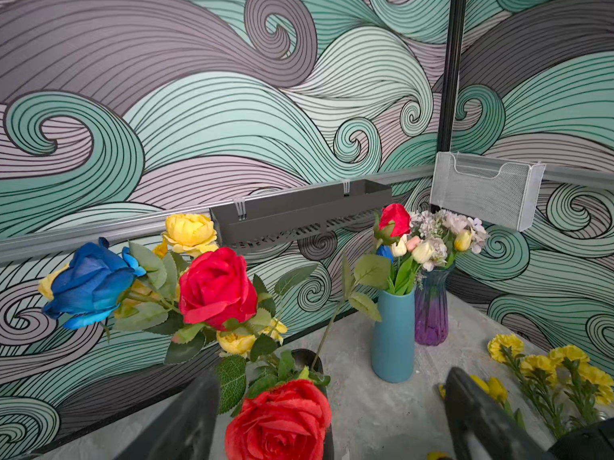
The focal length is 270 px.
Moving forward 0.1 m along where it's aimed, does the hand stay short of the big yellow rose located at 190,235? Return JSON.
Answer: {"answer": true}
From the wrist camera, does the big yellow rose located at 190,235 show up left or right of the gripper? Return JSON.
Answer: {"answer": "left"}
